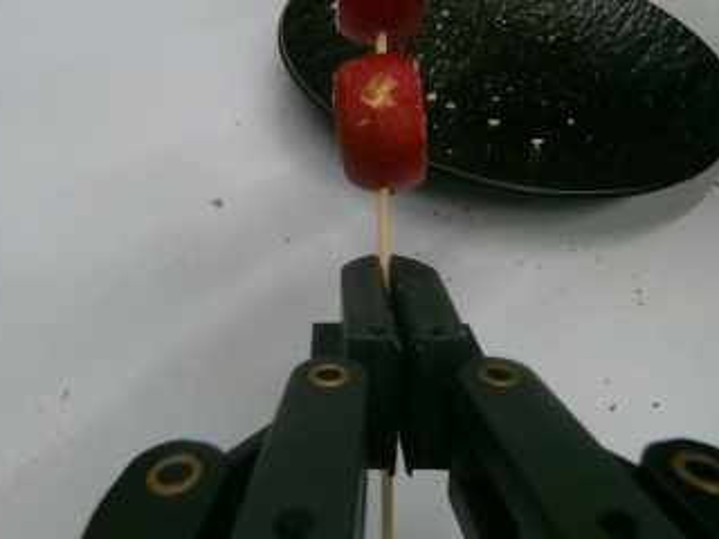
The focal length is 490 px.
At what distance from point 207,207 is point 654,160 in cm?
17.2

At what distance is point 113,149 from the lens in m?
0.194

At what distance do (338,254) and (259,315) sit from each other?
0.036 m

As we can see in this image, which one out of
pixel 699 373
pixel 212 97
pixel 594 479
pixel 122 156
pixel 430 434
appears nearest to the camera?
pixel 594 479

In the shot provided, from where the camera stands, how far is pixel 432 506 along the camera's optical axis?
0.400 feet

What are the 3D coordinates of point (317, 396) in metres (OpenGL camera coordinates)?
(-0.006, -0.017, -0.066)

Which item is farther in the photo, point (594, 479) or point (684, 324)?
point (684, 324)

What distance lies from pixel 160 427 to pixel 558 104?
0.211 meters

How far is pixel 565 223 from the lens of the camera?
0.193 m

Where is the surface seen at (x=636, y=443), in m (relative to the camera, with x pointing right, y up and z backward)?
(0.079, -0.050, -0.142)

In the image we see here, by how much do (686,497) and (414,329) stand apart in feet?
0.129

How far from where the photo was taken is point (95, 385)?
13.5 cm

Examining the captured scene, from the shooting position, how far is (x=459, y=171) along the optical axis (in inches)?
6.66

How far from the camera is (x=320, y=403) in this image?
65 millimetres

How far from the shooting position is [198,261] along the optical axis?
16.5 centimetres

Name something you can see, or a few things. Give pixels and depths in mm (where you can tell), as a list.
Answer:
- round black plate (578, 99): 230 mm
- thin wooden skewer (380, 230)

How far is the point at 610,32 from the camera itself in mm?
263

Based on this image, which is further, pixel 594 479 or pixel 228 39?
pixel 228 39
